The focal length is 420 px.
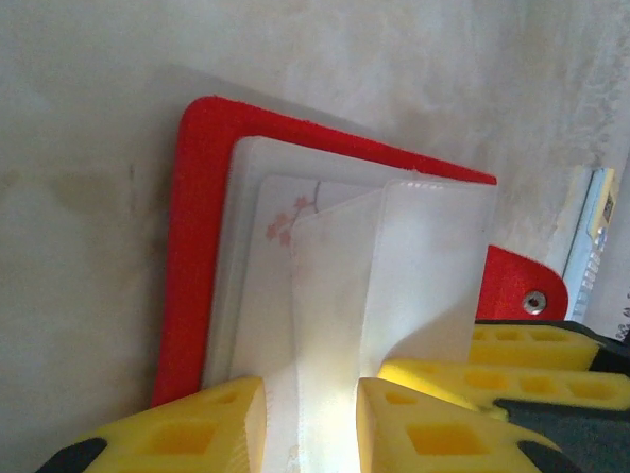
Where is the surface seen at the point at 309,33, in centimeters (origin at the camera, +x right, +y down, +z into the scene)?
(-0.1, -4.5, 9.3)

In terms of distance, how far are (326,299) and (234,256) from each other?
0.098 ft

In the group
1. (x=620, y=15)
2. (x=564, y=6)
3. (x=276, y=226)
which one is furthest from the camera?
(x=620, y=15)

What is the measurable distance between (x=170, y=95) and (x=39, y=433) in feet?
0.200

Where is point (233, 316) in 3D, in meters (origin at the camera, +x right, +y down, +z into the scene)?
(-0.017, 0.016, 0.084)

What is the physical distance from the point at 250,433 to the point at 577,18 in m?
0.284

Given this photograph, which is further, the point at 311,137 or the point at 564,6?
the point at 564,6

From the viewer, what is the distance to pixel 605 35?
0.301 m

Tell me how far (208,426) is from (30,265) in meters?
0.038

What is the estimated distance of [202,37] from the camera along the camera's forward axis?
7.4cm

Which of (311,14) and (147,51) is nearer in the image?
(147,51)

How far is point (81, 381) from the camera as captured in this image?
7.0 cm

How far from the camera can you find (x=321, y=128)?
96 millimetres

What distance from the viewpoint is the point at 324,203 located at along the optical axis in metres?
0.097

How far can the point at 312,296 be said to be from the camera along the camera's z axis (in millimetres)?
99

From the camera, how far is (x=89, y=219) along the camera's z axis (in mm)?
66

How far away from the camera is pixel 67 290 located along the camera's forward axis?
0.216 ft

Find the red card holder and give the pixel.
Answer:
(191,199)
